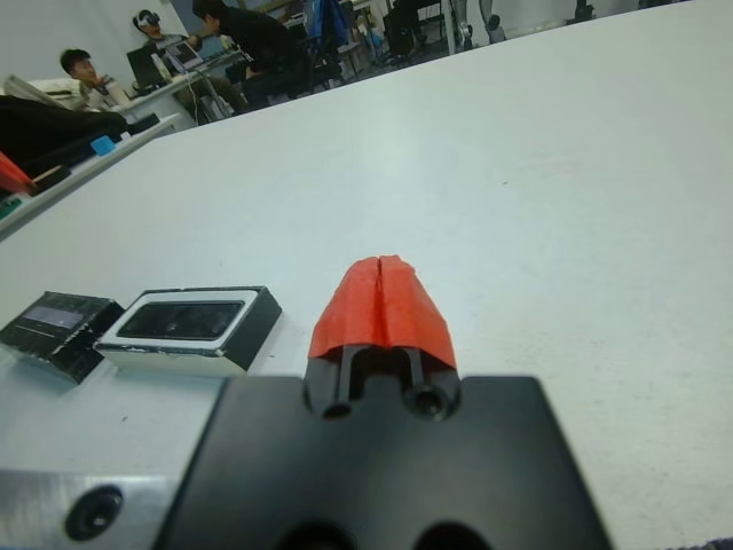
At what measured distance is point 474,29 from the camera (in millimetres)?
2596

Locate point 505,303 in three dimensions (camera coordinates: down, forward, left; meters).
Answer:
(0.003, 0.158, -0.059)

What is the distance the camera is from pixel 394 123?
0.412 m

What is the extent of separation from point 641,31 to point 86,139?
121.6cm

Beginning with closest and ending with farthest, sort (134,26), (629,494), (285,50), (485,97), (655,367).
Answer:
1. (629,494)
2. (655,367)
3. (485,97)
4. (285,50)
5. (134,26)

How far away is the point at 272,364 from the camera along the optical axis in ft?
0.575

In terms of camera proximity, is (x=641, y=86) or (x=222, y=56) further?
(x=222, y=56)

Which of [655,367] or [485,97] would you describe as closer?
[655,367]

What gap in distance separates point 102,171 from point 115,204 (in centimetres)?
43.0

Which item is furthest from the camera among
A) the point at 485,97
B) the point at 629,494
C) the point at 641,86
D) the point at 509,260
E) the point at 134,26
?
the point at 134,26

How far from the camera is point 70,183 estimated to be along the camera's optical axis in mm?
750

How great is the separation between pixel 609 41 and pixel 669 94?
204 millimetres

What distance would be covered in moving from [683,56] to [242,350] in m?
0.465

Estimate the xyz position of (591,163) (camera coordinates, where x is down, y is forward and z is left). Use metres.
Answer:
(-0.088, 0.224, -0.141)

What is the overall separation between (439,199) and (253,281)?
145mm

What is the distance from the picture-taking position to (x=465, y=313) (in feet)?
0.528

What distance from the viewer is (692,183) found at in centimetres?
18.0

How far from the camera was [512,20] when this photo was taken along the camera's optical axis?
2.623 metres

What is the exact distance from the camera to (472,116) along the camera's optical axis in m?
0.353

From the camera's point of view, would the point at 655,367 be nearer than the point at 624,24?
Yes

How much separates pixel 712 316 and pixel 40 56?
3.568 m

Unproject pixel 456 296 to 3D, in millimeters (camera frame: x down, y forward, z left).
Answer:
(0, 171, -39)

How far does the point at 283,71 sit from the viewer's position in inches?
82.38
